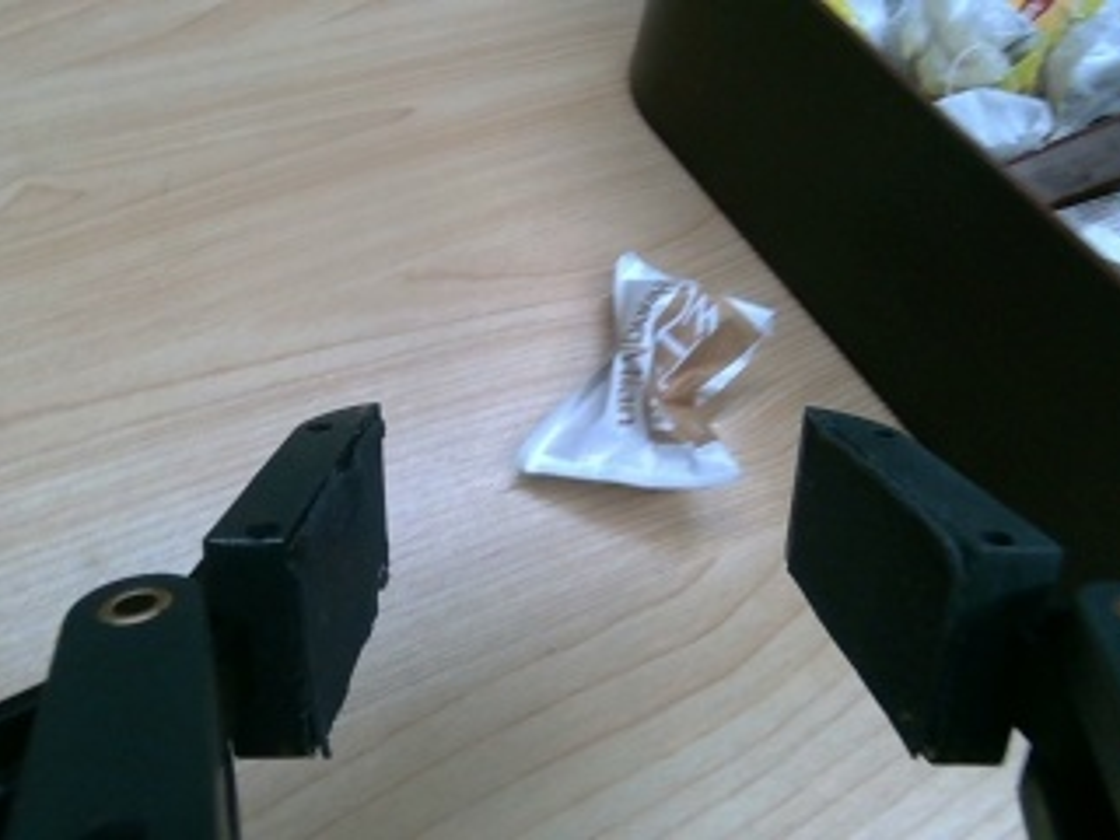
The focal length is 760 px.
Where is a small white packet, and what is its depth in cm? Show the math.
Pixel: (624, 435)
Edge pixels: (621, 480), (699, 289)
Size in the image = √((699 − 621)² + (480 − 289)²) = 206 px
True size ≈ 4.7 cm
Depth = focal length × true size / size in the image = 760 × 4.7 / 206 = 17.3 cm
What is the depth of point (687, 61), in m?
0.204
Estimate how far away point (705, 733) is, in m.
0.147
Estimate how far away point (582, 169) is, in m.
0.219
